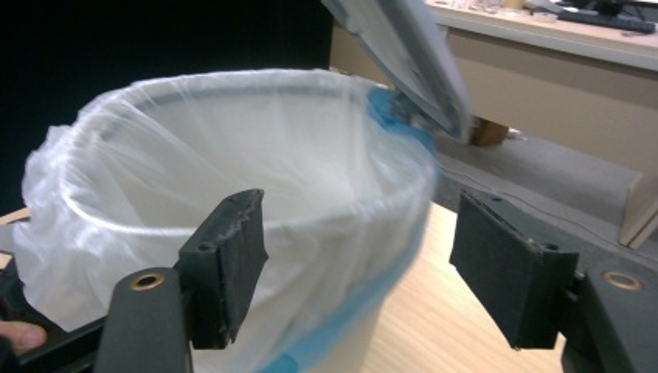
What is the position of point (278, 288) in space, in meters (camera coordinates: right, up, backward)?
(-0.024, -0.048, -0.160)

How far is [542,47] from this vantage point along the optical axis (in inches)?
48.02

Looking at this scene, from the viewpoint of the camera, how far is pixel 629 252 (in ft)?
4.335

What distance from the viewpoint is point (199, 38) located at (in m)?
1.102

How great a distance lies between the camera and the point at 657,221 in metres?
1.269

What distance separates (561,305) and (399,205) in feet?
0.297

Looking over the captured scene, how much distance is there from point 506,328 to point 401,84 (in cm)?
17.8

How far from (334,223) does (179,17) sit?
1.126m

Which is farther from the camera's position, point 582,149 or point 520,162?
point 520,162

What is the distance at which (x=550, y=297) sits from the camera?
0.223ft

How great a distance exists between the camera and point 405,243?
0.174 meters

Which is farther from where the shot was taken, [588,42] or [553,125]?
[553,125]

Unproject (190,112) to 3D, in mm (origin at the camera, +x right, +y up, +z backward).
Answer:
(-110, 58, -267)

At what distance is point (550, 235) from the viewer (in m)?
0.071

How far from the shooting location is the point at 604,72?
3.791ft

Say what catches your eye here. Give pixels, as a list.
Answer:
- clear bag [233, 156]

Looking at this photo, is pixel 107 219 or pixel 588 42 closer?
pixel 107 219

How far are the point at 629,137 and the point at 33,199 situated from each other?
5.310 ft
